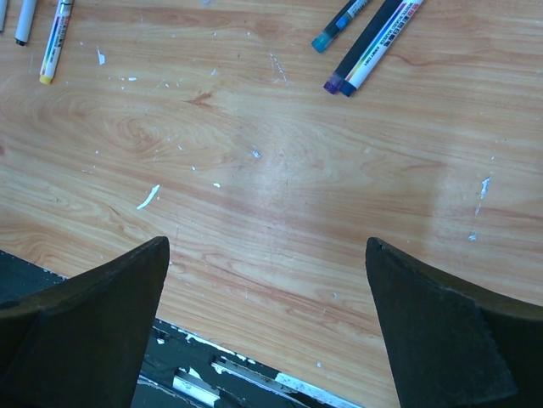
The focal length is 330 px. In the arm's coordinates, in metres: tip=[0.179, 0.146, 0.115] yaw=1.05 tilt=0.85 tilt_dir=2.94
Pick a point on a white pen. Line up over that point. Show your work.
White pen: pixel (23, 16)
Where the gripper would land: (308, 218)
Gap right in the image ~ -0.282 m
Gap up in the image ~ 0.186 m
Image right, in the arm's axes = (cos(yaw), sin(yaw)) = (cos(1.05), sin(1.05)) = (0.498, 0.867)
Image up, in the arm's axes = (-sin(yaw), cos(yaw)) = (-0.867, 0.498)
Move = gap right * image right + gap up * image up = -0.282 * (0.498, 0.867) + 0.186 * (-0.867, 0.498) = (-0.302, -0.152) m
New position = tip + move = (0.179, 0.146) + (-0.302, -0.152) = (-0.123, -0.006) m
Distance to move = sqrt((-0.302)**2 + (-0.152)**2) = 0.338 m
Already lined up (within 0.02 m)? 0.338 >= 0.02, so no
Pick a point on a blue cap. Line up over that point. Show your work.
Blue cap: pixel (321, 42)
Where the gripper would land: (308, 218)
Gap right in the image ~ 0.010 m
Gap up in the image ~ 0.122 m
Image right, in the arm's axes = (cos(yaw), sin(yaw)) = (cos(1.05), sin(1.05)) = (0.498, 0.867)
Image up, in the arm's axes = (-sin(yaw), cos(yaw)) = (-0.867, 0.498)
Move = gap right * image right + gap up * image up = 0.010 * (0.498, 0.867) + 0.122 * (-0.867, 0.498) = (-0.101, 0.069) m
New position = tip + move = (0.179, 0.146) + (-0.101, 0.069) = (0.078, 0.215) m
Distance to move = sqrt((-0.101)**2 + 0.069**2) = 0.122 m
Already lined up (within 0.02 m)? 0.122 >= 0.02, so no
